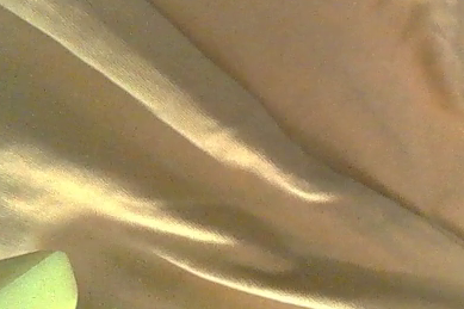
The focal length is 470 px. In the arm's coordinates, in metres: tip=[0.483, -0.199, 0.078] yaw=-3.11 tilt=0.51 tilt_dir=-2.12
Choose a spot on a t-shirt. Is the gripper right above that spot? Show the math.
T-shirt: pixel (272, 123)
Going straight down, the gripper lands at: (249, 209)
Gap right in the image ≈ 0.008 m
Gap up in the image ≈ 0.027 m
Image right, in the arm's axes = (cos(yaw), sin(yaw)) = (cos(-3.11), sin(-3.11)) = (-1.000, -0.032)
Image up, in the arm's axes = (-sin(yaw), cos(yaw)) = (0.032, -1.000)
Move = gap right × image right + gap up × image up = 0.008 × (-1.000, -0.032) + 0.027 × (0.032, -1.000) = (-0.007, -0.027) m
Target = tip + move = (0.483, -0.199) + (-0.007, -0.027) = (0.476, -0.226) m
Distance to move = √((-0.007)² + (-0.027)²) = 0.028 m
Lined up (within 0.02 m)? 0.028 ≥ 0.02, so no
